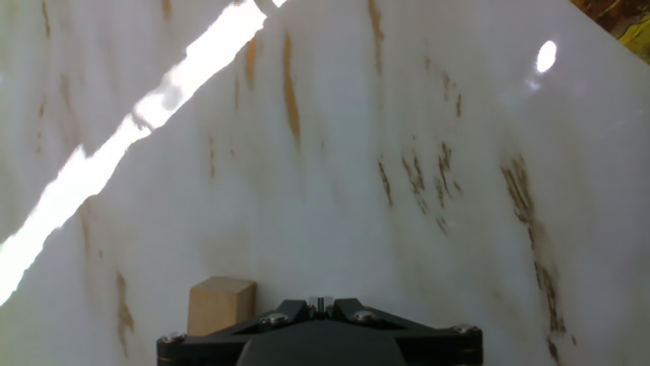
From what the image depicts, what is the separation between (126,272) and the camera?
312 millimetres

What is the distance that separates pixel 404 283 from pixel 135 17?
0.828ft

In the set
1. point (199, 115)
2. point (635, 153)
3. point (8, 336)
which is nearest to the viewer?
point (635, 153)

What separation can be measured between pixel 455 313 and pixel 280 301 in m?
0.107

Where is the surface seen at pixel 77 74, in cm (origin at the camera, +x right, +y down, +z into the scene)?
(-17.6, -7.3, 32.4)

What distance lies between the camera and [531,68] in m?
0.270

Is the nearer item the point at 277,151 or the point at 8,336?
the point at 277,151

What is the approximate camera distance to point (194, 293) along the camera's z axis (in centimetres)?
26.8

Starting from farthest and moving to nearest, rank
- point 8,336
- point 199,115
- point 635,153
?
point 8,336 → point 199,115 → point 635,153

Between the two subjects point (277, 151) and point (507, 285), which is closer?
point (507, 285)

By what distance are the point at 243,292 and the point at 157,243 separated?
0.077 m

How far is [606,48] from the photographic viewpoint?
263 millimetres

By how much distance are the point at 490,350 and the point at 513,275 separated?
46 millimetres

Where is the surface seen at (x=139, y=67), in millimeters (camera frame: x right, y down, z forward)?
(-129, -76, 315)

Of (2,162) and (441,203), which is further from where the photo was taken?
(2,162)

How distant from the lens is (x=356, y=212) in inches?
11.21

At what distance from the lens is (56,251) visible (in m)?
0.322

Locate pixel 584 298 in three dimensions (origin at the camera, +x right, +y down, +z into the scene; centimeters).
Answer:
(14.4, 6.7, 26.0)

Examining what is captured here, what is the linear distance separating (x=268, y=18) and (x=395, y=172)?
0.130 metres

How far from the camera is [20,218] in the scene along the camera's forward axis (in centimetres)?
32.8

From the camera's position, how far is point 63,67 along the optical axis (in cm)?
32.6

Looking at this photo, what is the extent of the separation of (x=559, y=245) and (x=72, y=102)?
0.330 meters

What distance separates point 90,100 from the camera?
321mm
